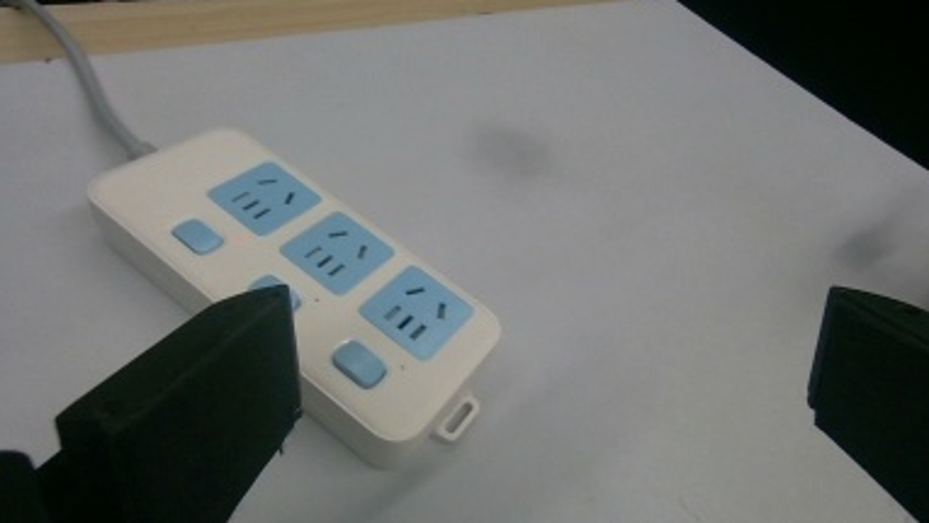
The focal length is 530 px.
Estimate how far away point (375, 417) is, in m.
0.178
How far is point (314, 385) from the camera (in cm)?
18.0
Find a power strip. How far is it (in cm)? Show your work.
Pixel: (210, 212)
Edges: (150, 156), (470, 421)
Apparent size = √((470 - 150)² + (421 - 156)²) = 415 px
True size ≈ 17.4 cm
Distance = focal length × true size / apparent size = 530 × 17.4 / 415 = 22.2 cm
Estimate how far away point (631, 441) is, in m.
0.232
